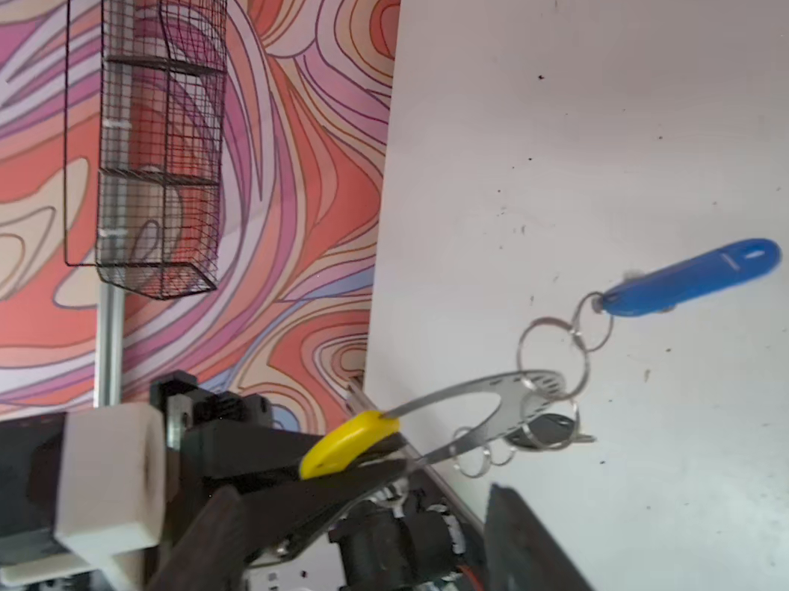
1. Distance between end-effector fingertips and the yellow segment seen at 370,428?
The separation between the fingertips and the yellow segment seen at 370,428 measures 7.7cm.
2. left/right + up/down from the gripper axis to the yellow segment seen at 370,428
The in-plane displacement from the gripper axis to the yellow segment seen at 370,428 amounts to 0.5cm to the right and 4.5cm down.
